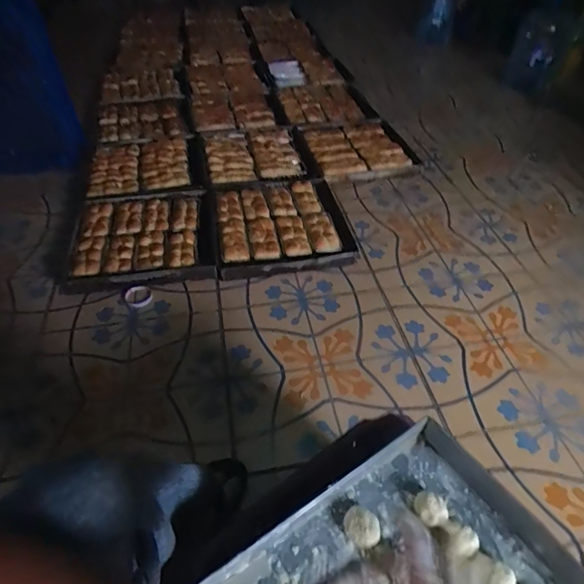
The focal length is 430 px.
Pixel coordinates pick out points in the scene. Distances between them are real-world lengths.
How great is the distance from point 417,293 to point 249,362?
0.568 m

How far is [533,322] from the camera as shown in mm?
1289

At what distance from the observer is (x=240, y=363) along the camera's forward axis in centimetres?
116.2

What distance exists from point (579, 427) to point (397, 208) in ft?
3.105

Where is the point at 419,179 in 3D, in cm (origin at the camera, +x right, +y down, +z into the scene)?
(52.3, -46.3, 176.2)

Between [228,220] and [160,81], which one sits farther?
[160,81]

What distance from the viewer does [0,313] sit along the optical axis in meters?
1.384

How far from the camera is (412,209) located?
5.397 feet

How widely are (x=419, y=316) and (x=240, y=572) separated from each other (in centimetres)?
89.5

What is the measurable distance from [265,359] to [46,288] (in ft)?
2.618

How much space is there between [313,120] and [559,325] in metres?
1.400

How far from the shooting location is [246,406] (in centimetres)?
106.4

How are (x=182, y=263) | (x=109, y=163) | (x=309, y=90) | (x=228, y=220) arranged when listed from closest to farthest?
1. (x=182, y=263)
2. (x=228, y=220)
3. (x=109, y=163)
4. (x=309, y=90)

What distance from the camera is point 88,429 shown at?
1.061 meters

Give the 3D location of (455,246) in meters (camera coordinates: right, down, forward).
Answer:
(0.566, -0.159, 1.491)

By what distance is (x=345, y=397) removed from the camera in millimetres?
1072

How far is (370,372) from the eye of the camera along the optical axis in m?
1.148

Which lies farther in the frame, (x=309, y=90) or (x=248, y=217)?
(x=309, y=90)

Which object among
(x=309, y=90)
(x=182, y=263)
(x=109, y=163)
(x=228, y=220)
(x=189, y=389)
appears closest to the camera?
(x=189, y=389)

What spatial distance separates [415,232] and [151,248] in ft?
3.039

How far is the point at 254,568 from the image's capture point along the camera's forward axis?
56.2 cm

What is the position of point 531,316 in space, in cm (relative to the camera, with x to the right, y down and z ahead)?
(72.3, 7.4, 129.7)
